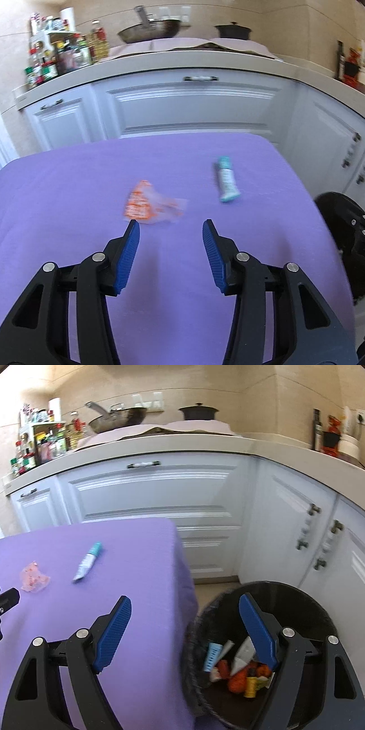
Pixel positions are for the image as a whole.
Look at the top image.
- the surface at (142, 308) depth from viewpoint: 124 mm
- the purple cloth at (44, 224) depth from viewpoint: 188 mm
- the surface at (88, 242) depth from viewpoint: 175 mm
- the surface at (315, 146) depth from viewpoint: 494 mm
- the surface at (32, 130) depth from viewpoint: 555 mm
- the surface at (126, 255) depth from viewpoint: 84 mm
